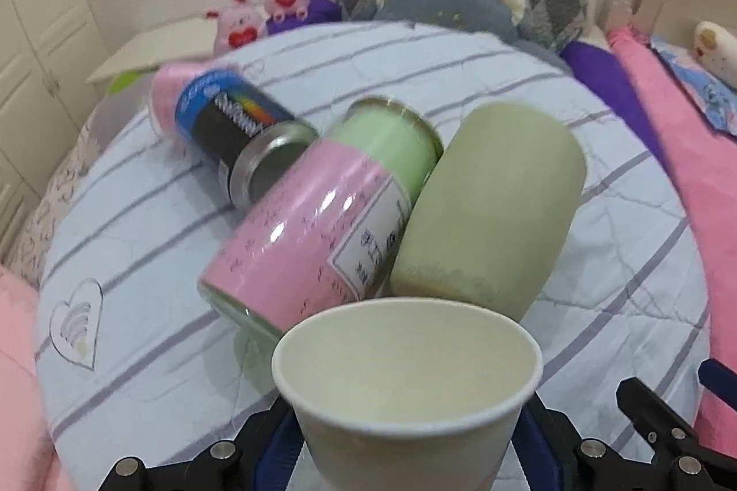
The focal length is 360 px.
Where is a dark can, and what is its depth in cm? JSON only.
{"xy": [249, 135], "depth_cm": 16.0}
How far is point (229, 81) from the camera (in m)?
0.185
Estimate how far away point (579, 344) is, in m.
0.176
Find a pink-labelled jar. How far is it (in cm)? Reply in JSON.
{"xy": [313, 248], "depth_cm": 13.1}
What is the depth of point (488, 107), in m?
0.160
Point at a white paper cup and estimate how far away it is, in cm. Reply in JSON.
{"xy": [384, 457], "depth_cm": 7.2}
